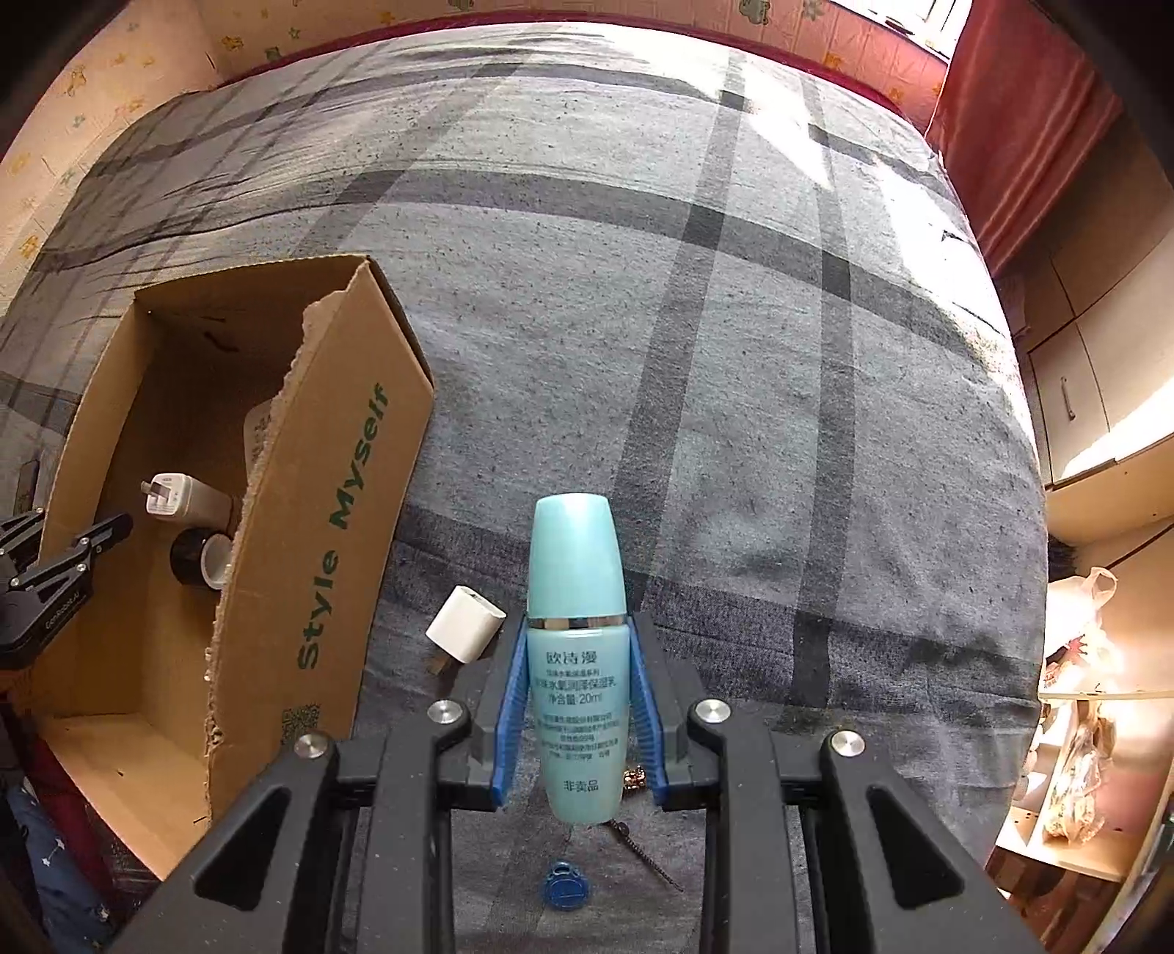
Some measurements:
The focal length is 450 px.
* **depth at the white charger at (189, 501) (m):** 0.192
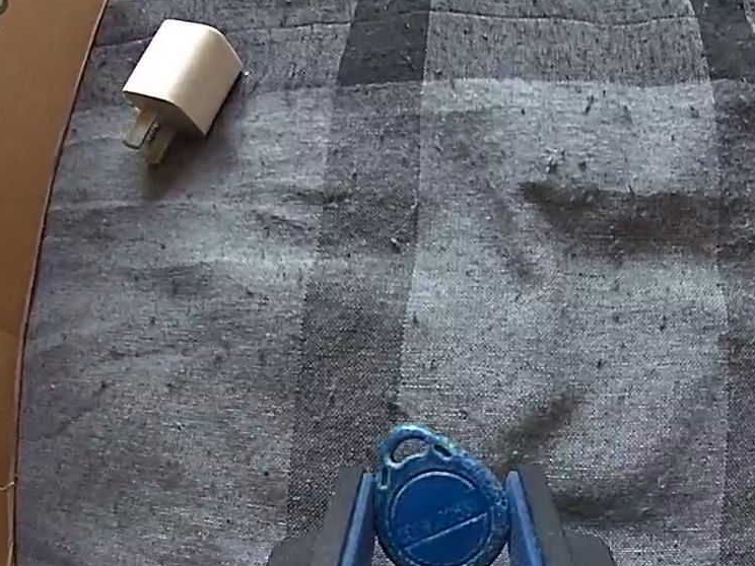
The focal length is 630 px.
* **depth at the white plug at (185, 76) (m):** 0.171
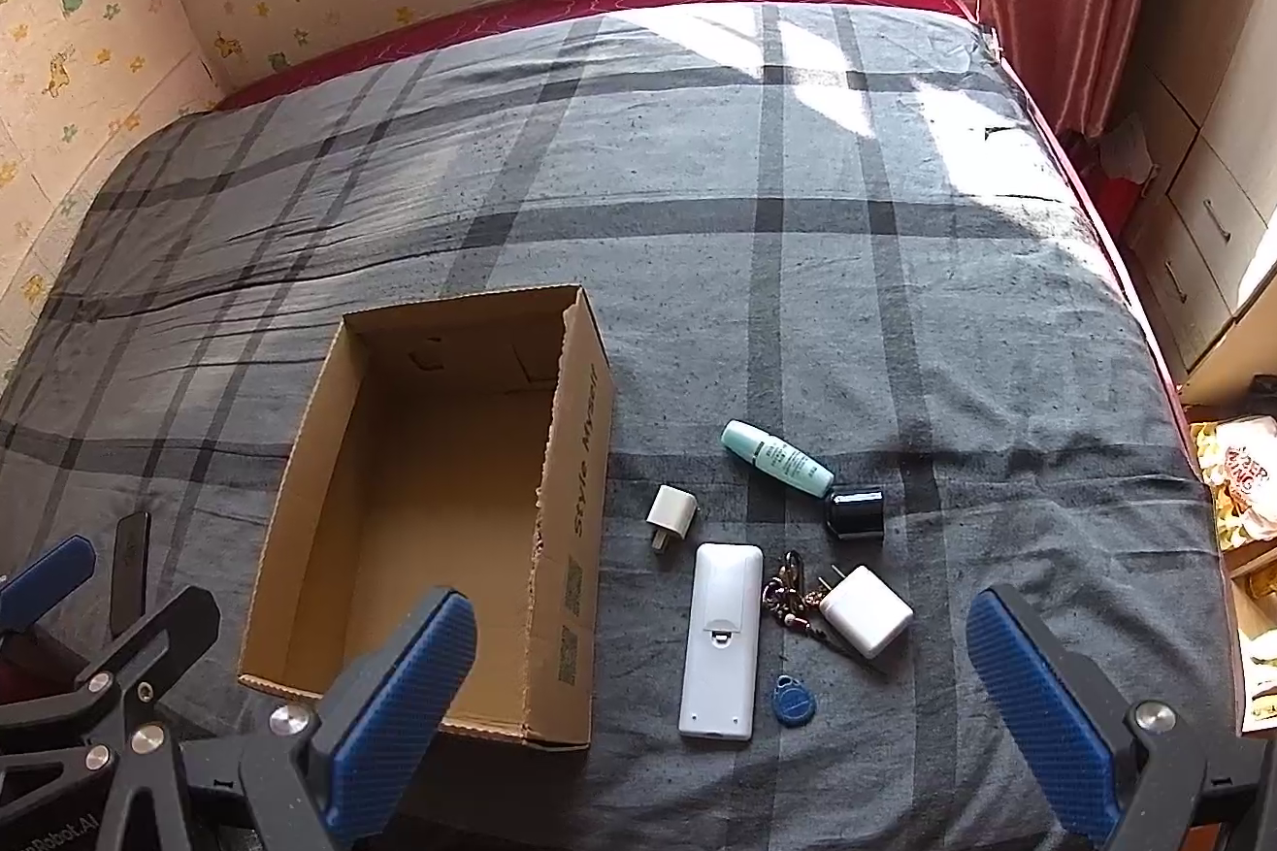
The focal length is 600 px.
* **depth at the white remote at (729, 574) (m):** 0.394
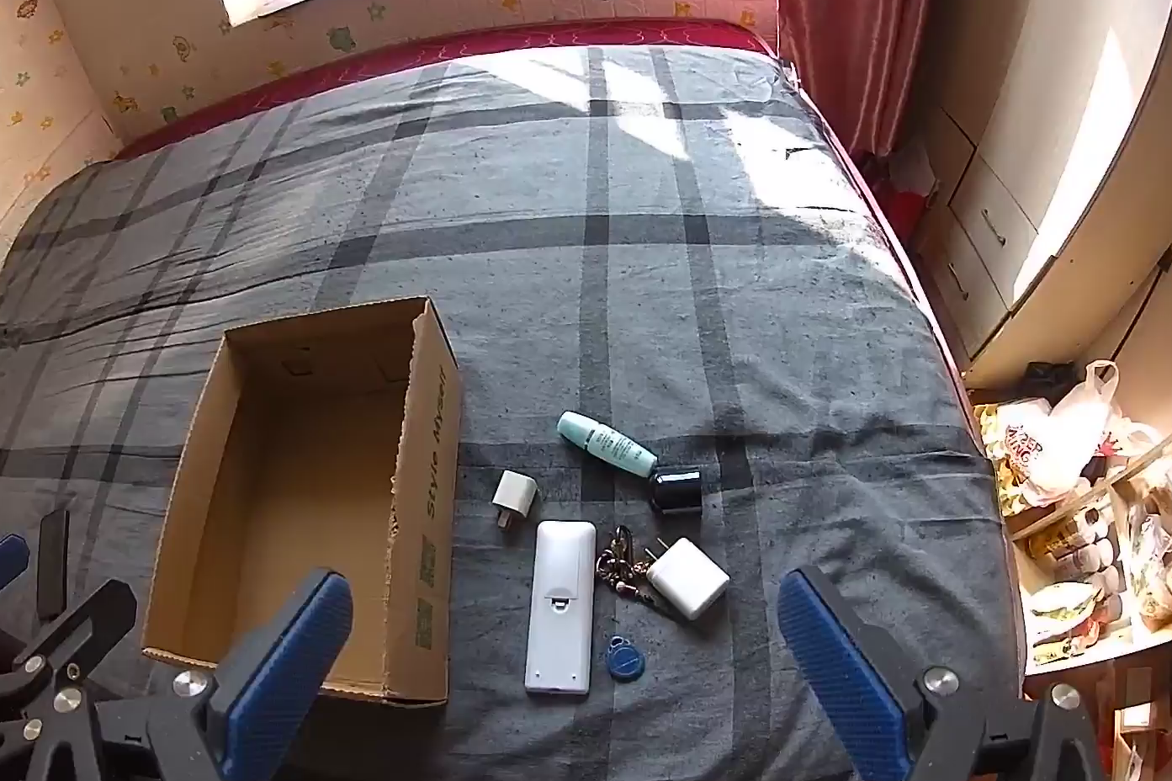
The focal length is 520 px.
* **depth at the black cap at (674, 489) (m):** 0.387
